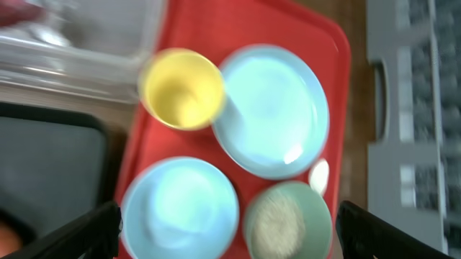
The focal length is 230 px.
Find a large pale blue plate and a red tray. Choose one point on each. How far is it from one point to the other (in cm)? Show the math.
Large pale blue plate: pixel (271, 124), depth ~ 34.0 cm
Red tray: pixel (212, 26), depth ~ 32.8 cm
Offset across the image ~ 16.3 cm
Depth offset = 34.0 - 32.8 = 1.2 cm
Distance = sqrt(offset across the image**2 + depth offset**2) = sqrt(16.3**2 + 1.2**2) = 16.3 cm
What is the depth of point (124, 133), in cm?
27.5
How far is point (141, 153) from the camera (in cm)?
27.7
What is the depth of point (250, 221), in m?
0.304
